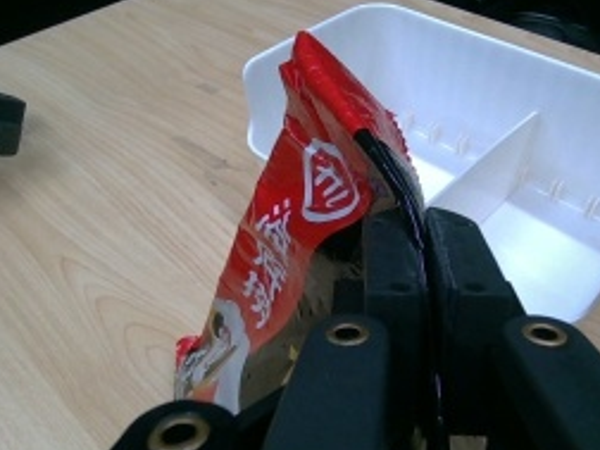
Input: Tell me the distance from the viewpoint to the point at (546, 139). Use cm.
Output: I'd say 31.1 cm.
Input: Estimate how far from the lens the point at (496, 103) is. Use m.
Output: The depth is 0.329 m.
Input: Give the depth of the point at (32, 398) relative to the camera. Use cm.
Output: It's about 28.0 cm away.
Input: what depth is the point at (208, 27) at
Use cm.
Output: I'd say 56.2 cm.
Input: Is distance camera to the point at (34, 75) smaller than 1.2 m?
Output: Yes.
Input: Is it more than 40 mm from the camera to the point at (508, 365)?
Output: Yes.
